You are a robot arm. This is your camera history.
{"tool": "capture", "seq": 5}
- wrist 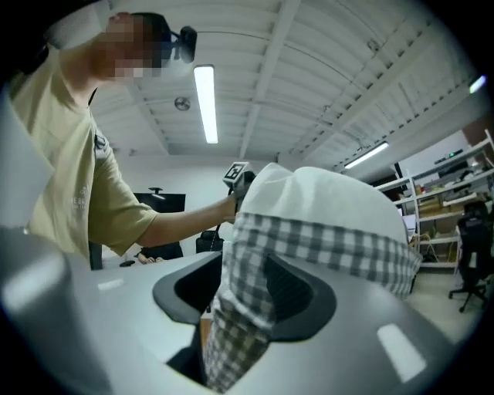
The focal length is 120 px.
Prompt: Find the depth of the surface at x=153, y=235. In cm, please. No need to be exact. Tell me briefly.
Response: In this image, the depth of the surface at x=153, y=235 is roughly 27 cm.

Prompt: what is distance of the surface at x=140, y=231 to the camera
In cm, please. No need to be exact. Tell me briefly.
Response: The z-distance from the camera to the surface at x=140, y=231 is 25 cm.

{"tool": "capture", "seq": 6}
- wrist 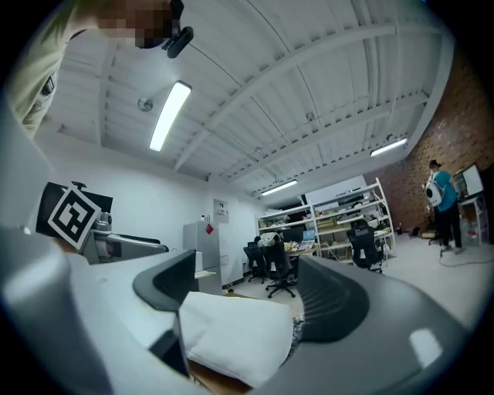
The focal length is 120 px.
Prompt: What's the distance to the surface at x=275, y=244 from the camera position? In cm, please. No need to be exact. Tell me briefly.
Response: The camera sees the surface at x=275, y=244 at a depth of 169 cm.

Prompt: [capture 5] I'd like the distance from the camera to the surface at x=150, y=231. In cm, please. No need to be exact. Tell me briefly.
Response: The surface at x=150, y=231 sits 27 cm from the camera.

